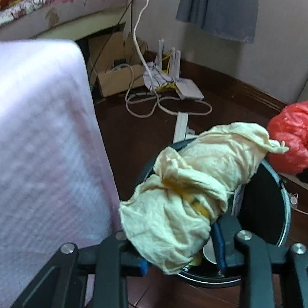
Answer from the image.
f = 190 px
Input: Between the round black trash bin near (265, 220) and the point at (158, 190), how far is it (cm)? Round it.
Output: 29
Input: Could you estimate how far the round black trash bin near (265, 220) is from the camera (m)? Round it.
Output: 0.28
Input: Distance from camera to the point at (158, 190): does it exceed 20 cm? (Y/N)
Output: N
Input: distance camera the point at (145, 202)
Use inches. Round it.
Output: 4
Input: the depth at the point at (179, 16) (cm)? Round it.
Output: 54
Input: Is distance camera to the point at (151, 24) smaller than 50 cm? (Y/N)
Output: N
